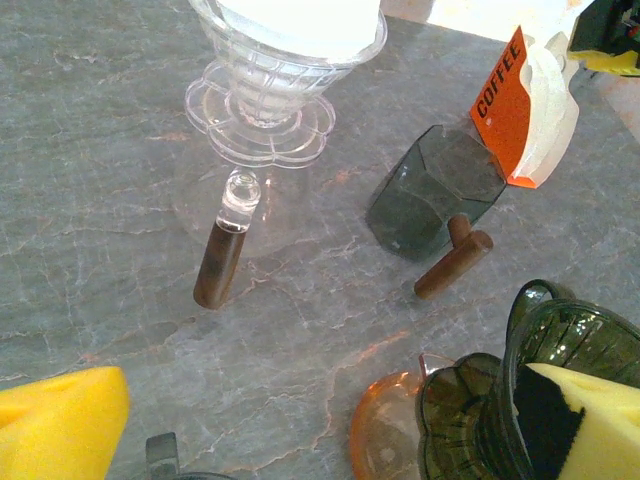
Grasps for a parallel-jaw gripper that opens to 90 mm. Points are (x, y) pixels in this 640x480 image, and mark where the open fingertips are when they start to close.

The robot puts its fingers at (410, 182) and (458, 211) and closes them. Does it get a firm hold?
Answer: No

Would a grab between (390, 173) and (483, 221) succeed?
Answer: Yes

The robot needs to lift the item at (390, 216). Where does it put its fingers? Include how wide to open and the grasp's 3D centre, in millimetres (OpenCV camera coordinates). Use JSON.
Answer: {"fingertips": [[388, 173], [480, 226]], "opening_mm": 90, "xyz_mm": [101, -34, 332]}

